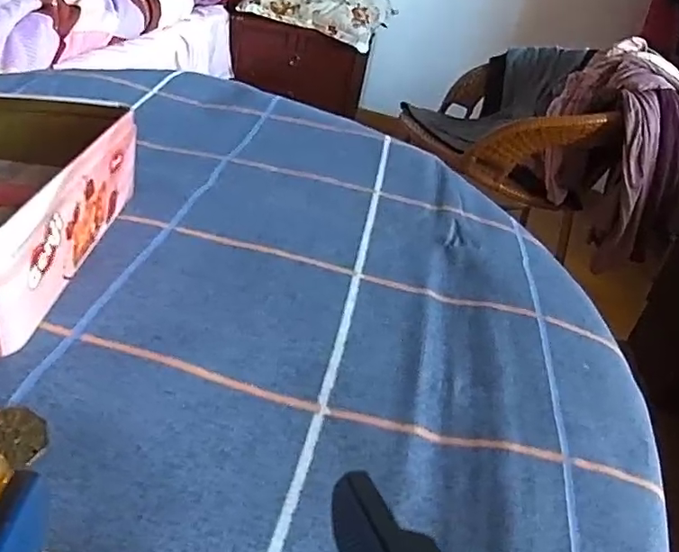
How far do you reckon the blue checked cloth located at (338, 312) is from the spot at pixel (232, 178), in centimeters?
Approx. 12.2cm.
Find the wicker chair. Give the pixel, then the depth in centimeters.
(535, 149), 97.7cm
